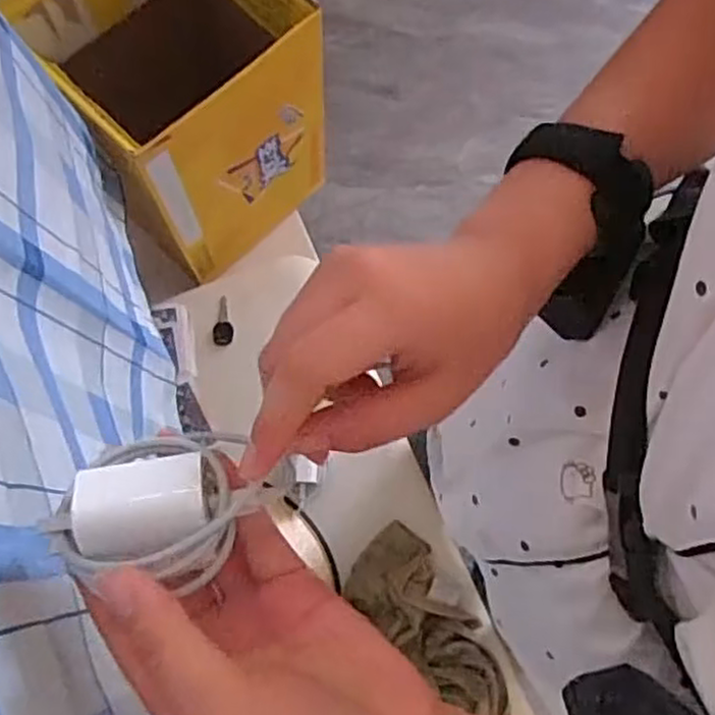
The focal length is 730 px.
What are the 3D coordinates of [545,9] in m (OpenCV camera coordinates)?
(0.382, -0.707, 1.442)

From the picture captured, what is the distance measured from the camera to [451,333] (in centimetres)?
26.0

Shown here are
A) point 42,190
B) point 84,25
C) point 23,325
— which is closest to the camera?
point 23,325

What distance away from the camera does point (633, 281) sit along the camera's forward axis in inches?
13.94

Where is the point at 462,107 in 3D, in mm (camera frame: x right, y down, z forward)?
(208, -492, 1408)

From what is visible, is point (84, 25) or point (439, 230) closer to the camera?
point (84, 25)

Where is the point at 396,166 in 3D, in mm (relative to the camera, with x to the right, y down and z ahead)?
(76, -367, 1383)

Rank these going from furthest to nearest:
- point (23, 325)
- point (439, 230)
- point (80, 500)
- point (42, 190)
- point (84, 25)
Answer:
1. point (439, 230)
2. point (84, 25)
3. point (42, 190)
4. point (23, 325)
5. point (80, 500)

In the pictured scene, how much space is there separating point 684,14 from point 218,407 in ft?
1.948

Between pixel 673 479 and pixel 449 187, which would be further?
pixel 449 187

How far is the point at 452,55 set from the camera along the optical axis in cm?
142.3

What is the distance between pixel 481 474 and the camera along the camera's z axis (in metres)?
0.391

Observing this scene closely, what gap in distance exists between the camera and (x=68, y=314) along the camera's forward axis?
0.451 metres

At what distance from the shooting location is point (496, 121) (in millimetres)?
1411

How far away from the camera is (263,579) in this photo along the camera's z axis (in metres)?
0.277

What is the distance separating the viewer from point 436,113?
140.5 centimetres

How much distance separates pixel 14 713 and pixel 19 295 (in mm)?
233

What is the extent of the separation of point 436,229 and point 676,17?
1.012m

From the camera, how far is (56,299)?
435 mm

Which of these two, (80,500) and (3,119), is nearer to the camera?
(80,500)

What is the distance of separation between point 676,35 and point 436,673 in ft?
1.951

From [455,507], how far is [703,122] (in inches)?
9.28

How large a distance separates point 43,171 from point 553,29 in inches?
50.04
